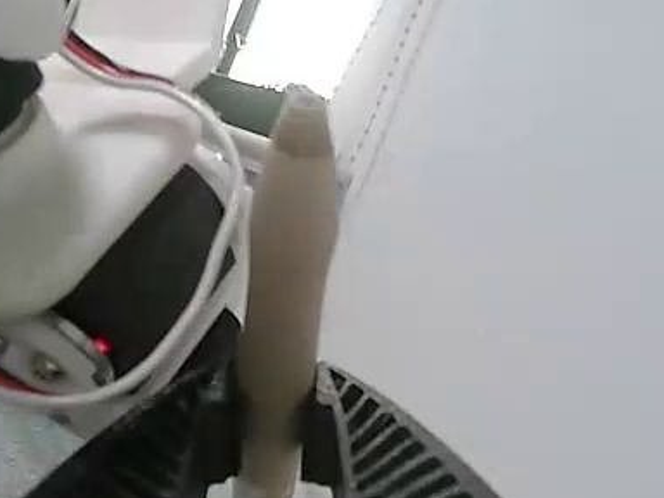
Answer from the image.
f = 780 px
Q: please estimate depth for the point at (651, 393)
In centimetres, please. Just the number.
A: 43.7
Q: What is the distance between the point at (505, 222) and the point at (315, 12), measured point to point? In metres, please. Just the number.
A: 0.502
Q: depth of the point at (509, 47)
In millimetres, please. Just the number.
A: 559
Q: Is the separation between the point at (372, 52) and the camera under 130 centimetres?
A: Yes
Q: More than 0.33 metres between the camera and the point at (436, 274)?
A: Yes
